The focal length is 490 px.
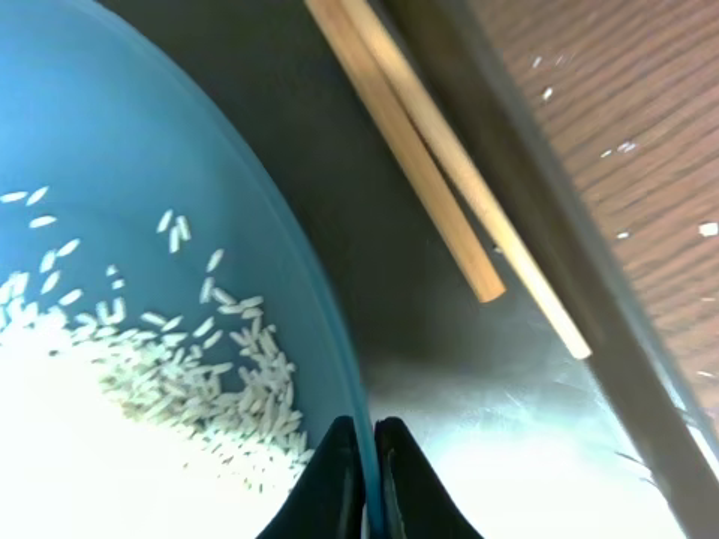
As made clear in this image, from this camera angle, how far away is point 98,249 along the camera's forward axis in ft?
0.446

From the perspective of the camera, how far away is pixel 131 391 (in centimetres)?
13.5

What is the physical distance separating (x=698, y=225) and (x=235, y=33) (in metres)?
0.135

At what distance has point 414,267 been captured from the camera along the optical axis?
0.433ft

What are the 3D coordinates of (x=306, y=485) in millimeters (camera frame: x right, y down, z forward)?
(-7, 30, 68)

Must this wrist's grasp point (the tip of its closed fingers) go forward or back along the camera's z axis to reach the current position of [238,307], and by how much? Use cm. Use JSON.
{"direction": "forward", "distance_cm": 3.4}

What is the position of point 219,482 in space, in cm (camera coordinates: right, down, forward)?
(-3.8, 5.8, 13.2)

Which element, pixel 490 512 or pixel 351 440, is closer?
pixel 351 440

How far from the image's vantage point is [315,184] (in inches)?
5.31

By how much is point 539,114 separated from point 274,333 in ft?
0.299

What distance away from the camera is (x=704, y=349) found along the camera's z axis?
126 mm

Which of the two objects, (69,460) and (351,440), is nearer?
(351,440)

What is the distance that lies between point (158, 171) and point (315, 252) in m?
0.047

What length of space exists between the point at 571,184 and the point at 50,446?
0.537 feet

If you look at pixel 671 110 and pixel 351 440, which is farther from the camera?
pixel 671 110

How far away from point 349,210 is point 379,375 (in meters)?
0.046

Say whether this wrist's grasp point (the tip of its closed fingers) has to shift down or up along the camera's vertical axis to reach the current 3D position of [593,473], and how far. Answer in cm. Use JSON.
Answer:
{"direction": "down", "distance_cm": 2.1}

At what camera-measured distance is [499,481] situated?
0.431 feet

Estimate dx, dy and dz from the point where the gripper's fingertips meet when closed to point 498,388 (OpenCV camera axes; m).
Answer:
(0.037, -0.002, 0.035)

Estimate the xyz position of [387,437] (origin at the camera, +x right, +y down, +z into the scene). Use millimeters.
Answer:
(5, 28, 81)

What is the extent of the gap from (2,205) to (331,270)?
96 millimetres

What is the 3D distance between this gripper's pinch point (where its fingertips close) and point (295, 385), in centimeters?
3.6

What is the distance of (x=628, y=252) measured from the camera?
0.127 m

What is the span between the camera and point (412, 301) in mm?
133

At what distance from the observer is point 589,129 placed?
128 mm
